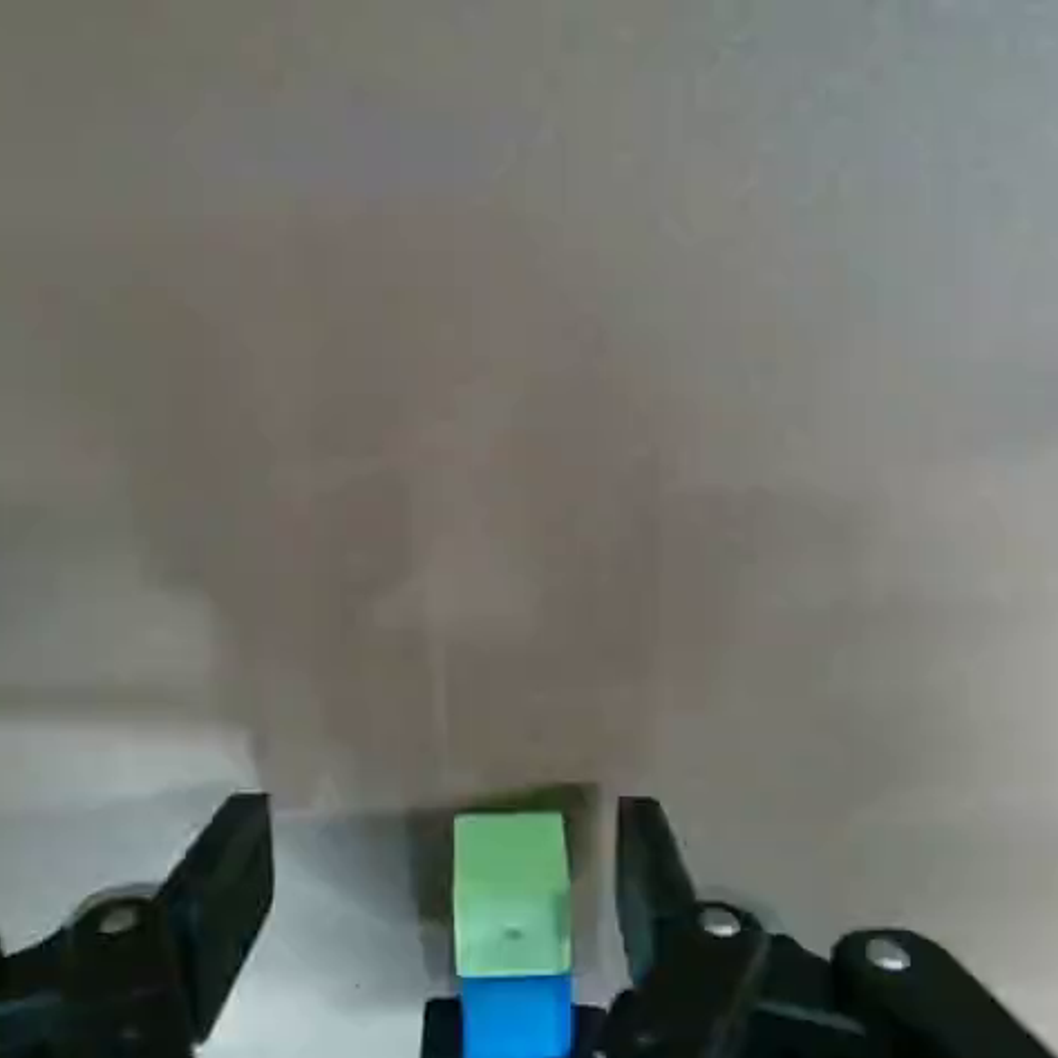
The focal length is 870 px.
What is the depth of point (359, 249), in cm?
12.5
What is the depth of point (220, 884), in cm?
12.0
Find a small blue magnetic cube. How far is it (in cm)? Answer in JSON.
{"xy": [517, 1016], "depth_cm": 13.8}
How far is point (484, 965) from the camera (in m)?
0.135
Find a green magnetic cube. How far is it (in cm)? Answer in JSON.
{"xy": [513, 860], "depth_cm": 14.4}
